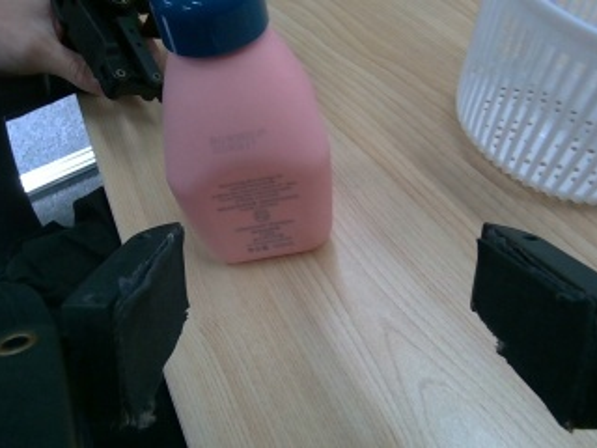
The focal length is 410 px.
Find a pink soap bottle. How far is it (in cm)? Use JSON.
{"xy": [247, 152], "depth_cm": 15.0}
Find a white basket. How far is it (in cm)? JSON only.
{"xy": [573, 94], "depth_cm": 16.4}
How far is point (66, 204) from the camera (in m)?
1.142
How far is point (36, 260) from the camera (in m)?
0.310
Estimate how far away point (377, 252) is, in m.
0.211
